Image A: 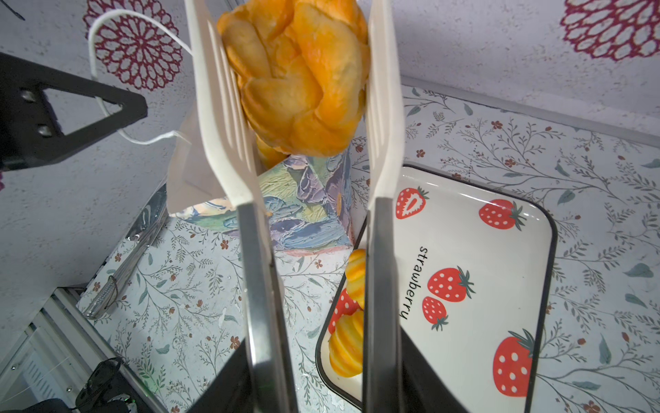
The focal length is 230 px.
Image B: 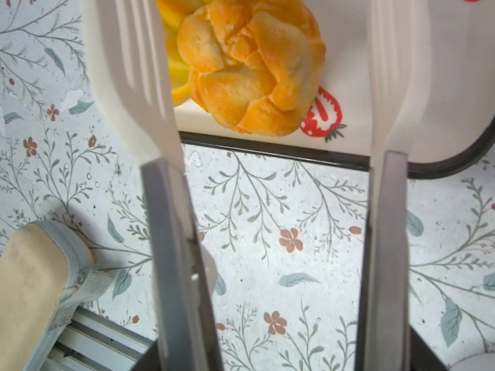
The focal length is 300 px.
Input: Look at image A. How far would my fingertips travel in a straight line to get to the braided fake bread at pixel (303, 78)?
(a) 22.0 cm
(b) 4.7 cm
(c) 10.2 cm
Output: (c)
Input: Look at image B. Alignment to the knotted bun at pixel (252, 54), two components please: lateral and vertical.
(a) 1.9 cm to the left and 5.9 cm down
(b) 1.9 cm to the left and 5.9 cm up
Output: (b)
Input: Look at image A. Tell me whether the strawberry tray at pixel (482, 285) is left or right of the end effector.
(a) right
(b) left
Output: (a)
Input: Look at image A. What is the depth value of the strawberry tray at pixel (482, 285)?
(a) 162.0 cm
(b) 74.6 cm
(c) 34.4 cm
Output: (c)
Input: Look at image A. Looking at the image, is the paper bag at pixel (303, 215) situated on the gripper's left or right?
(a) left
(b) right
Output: (a)
